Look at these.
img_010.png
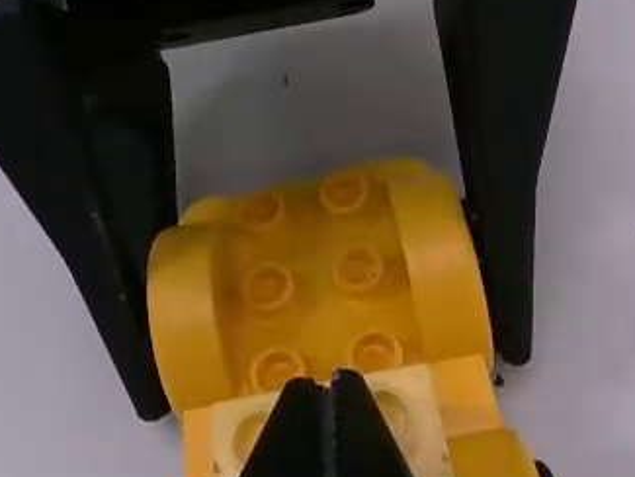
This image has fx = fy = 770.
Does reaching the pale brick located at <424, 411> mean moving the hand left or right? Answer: right
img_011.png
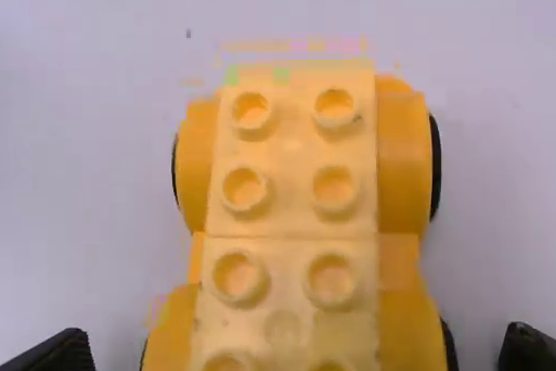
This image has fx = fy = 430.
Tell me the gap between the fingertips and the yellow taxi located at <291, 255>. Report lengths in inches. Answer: 1.3 inches
